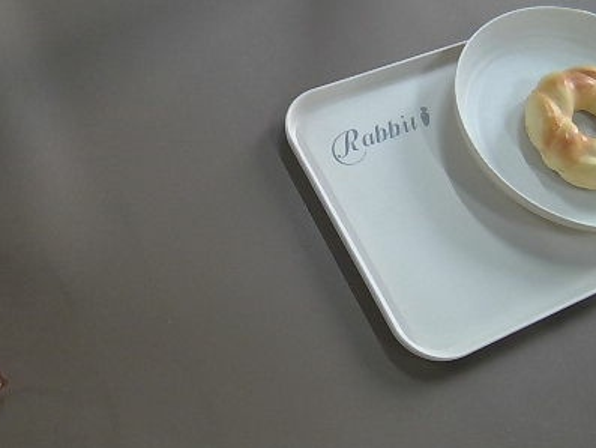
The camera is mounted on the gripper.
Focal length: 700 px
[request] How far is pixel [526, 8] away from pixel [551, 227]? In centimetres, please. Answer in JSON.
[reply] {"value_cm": 21.2}
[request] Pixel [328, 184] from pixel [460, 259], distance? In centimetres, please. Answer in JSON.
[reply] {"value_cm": 10.5}
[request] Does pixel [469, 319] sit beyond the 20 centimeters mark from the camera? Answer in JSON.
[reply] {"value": true}
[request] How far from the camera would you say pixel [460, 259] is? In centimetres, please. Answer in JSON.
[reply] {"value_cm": 48.2}
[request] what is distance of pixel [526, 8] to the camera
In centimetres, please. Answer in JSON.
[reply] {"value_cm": 60.7}
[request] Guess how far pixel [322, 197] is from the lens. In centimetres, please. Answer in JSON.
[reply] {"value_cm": 48.0}
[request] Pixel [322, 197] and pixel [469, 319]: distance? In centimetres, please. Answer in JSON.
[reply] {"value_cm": 12.8}
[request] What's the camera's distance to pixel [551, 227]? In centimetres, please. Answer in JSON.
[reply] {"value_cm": 50.4}
